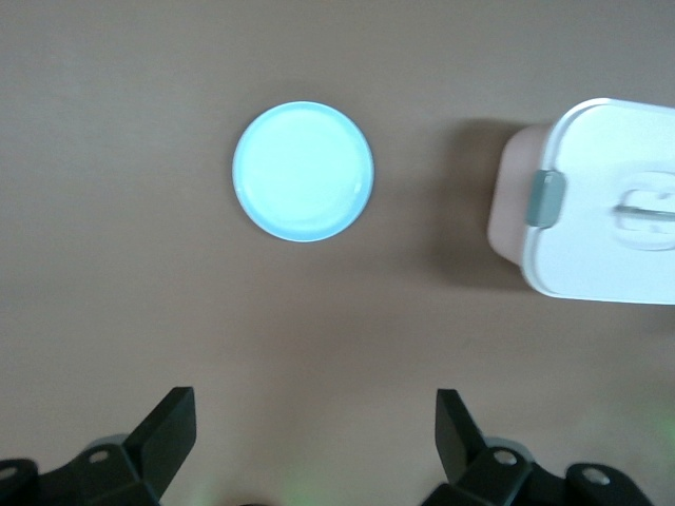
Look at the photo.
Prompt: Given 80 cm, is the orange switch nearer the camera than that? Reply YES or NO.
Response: I can't see the orange switch here.

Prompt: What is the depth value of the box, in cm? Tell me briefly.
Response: Approximately 48.3 cm.

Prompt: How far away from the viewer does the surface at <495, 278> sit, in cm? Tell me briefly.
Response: It's roughly 66.1 cm from the lens.

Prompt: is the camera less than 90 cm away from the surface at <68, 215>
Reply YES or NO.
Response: YES

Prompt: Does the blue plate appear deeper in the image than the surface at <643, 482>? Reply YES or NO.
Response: NO

